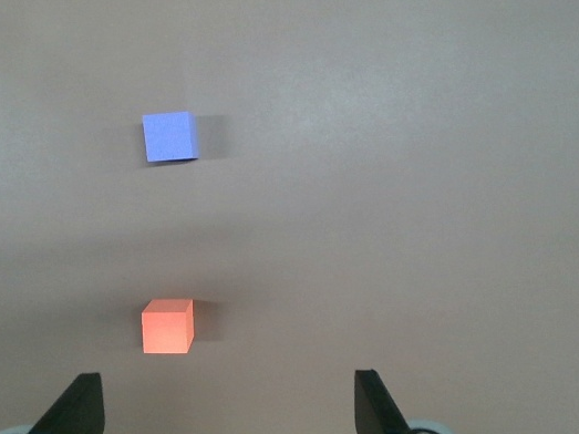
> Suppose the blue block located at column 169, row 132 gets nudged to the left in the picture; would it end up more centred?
no
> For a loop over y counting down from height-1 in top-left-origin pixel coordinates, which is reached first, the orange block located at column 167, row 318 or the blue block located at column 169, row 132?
the orange block
